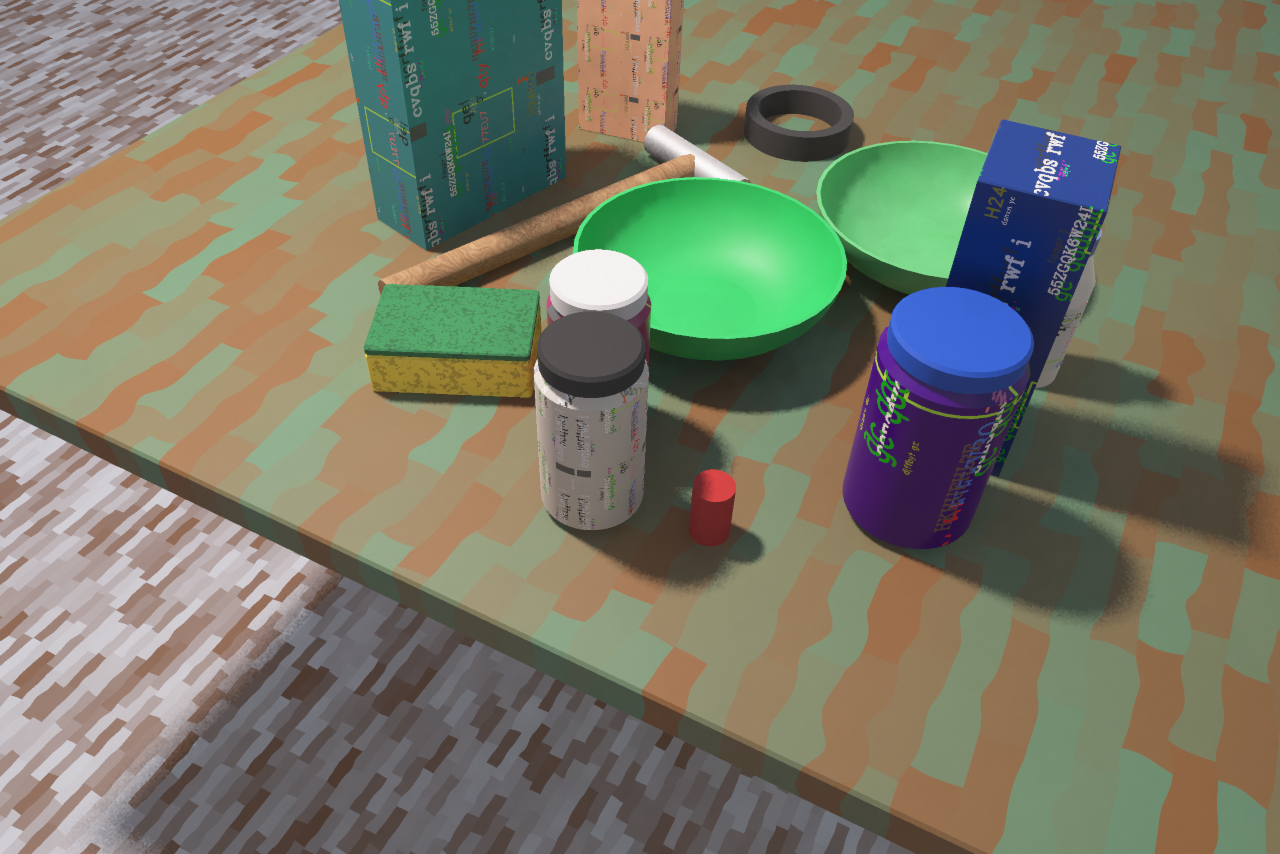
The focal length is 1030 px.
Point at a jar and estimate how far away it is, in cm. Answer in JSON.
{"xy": [935, 415], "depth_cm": 52.8}
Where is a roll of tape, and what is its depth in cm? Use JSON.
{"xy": [793, 140], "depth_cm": 90.3}
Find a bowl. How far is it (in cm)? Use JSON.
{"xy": [722, 263], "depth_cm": 79.5}
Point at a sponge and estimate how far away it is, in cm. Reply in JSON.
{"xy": [454, 340], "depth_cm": 67.1}
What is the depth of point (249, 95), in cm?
97.3
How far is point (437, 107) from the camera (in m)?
0.74
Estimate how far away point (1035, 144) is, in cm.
55.6
